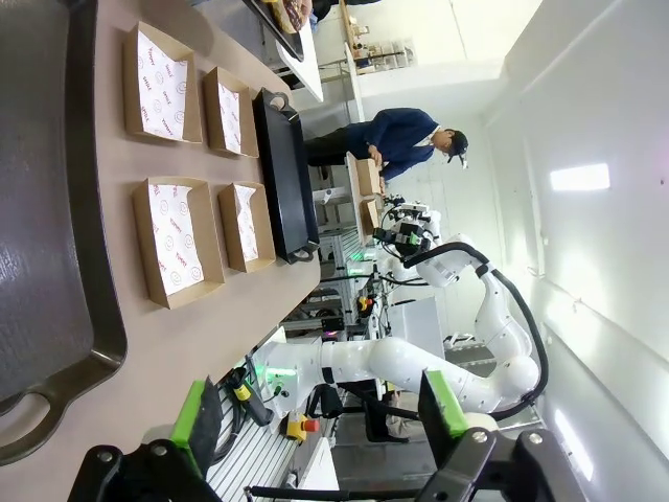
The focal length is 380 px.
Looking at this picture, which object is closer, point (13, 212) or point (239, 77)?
point (13, 212)

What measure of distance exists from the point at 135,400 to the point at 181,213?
246 mm

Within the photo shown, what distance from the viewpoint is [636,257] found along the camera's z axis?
1995mm

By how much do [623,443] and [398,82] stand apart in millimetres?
4479

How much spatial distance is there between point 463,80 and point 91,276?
4760mm

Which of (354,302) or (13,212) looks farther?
(354,302)

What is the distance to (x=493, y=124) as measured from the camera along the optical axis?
4394 millimetres

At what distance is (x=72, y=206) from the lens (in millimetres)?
287

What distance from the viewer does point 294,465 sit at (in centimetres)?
104.6

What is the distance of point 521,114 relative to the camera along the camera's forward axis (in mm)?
3716

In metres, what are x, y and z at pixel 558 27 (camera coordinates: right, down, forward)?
(1.935, -1.934, 2.332)

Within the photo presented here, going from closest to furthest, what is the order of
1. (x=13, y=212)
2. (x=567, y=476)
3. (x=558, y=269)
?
(x=567, y=476) < (x=13, y=212) < (x=558, y=269)

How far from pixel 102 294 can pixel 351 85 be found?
429.1cm

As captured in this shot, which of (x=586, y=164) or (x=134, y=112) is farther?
(x=586, y=164)

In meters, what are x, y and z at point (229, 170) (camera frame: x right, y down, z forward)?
(-0.173, -0.155, 0.642)

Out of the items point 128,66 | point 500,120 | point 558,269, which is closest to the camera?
point 128,66

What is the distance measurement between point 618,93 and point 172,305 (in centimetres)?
281.2

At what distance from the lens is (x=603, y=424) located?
7.811 feet

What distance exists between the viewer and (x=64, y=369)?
0.255 meters

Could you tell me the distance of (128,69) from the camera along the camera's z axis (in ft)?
1.215

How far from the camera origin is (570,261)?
121.58 inches

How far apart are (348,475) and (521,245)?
3.445m

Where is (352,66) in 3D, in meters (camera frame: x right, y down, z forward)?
(0.277, -2.129, 3.834)
